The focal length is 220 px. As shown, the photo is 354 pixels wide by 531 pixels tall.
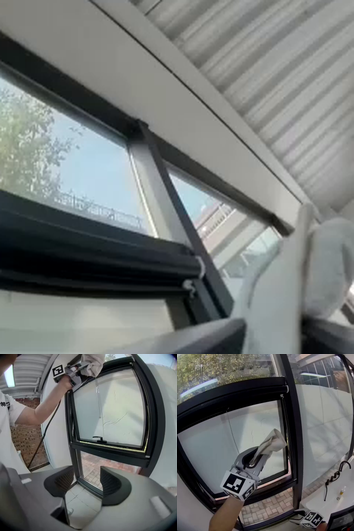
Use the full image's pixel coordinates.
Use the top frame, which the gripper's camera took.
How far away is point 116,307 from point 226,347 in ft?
1.244

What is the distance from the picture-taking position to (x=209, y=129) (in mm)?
1341

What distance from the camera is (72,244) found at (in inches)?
12.78

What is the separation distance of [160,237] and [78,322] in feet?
1.096

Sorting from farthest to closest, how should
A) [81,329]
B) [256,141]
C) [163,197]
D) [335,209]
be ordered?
[335,209] → [256,141] → [163,197] → [81,329]

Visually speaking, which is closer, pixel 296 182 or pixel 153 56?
pixel 153 56

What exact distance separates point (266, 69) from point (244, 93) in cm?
22.6

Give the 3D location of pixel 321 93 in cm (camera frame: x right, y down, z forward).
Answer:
(116.2, -77.3, 159.2)

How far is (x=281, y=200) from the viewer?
208.1cm

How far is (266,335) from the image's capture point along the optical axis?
78 millimetres

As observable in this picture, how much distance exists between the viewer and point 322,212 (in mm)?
2754

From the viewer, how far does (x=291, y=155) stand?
1962mm

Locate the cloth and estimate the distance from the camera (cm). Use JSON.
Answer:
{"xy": [286, 338], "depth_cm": 7.2}

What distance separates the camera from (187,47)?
122.8cm

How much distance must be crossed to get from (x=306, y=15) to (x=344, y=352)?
1795 millimetres

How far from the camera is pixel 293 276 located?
82 millimetres

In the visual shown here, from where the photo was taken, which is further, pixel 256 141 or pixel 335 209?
pixel 335 209

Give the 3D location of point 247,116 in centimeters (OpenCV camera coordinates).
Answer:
(50.2, -46.3, 159.5)
